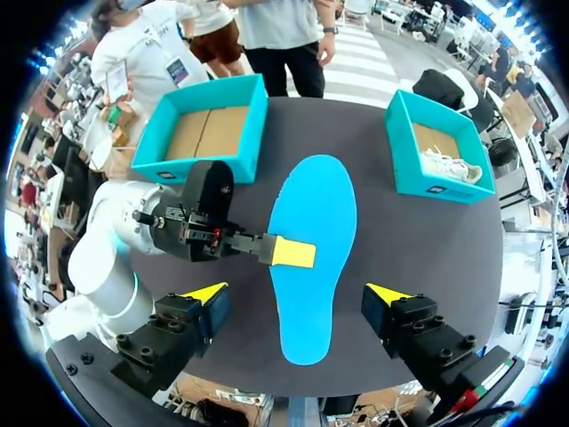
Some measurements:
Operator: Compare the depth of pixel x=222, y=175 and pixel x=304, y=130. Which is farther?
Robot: Pixel x=304, y=130.
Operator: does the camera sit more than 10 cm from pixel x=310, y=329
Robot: Yes.
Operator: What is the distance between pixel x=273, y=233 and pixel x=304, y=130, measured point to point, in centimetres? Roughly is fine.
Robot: 45 cm.
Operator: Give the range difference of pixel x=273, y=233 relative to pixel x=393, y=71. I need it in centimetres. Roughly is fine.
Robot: -143 cm.
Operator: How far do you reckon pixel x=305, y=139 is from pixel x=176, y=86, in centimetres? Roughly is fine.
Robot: 58 cm.
